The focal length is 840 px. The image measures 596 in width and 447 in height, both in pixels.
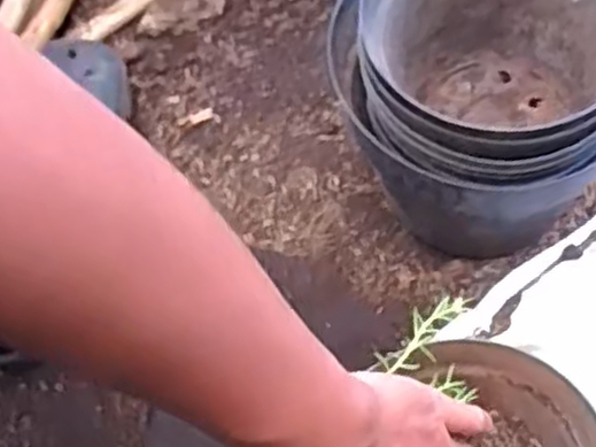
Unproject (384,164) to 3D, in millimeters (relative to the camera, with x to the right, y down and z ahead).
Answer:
(58, -38, 557)

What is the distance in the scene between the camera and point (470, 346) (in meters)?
0.514

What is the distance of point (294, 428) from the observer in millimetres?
359

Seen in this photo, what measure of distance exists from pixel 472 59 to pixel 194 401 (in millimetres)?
402

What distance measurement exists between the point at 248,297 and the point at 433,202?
10.25 inches

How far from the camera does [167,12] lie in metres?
0.820

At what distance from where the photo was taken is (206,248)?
30.9 cm

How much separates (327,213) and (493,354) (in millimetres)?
235

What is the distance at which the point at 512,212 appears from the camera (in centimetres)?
56.5

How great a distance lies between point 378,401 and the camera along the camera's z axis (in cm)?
40.6

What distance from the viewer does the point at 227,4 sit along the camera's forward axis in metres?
0.835

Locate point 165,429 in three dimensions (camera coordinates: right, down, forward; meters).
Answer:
(-0.091, 0.148, 0.628)

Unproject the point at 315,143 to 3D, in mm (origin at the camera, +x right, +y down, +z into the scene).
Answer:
(19, -69, 757)

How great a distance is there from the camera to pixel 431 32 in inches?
24.19

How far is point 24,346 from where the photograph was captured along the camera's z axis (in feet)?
0.944
